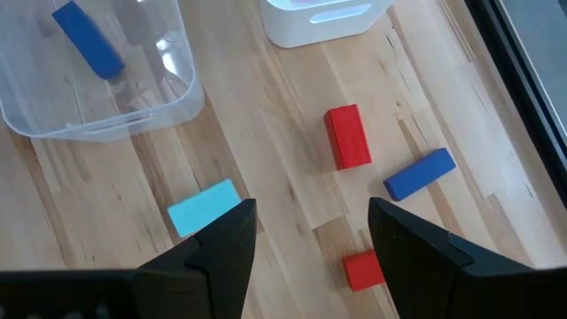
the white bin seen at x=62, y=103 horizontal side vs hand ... left
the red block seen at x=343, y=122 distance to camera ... 0.280 m
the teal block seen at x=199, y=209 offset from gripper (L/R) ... left by 0.092 m
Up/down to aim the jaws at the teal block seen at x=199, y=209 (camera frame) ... down
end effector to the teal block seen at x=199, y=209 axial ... 0.132 m
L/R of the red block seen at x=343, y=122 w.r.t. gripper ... right
